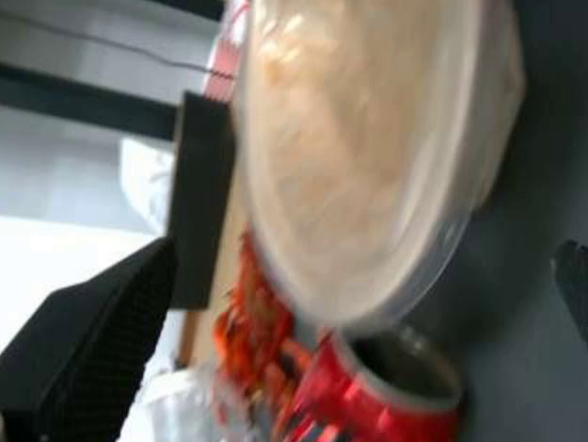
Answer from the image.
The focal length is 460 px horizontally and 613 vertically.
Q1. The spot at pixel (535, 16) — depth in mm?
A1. 181 mm

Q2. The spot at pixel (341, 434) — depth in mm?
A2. 185 mm

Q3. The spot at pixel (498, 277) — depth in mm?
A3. 185 mm

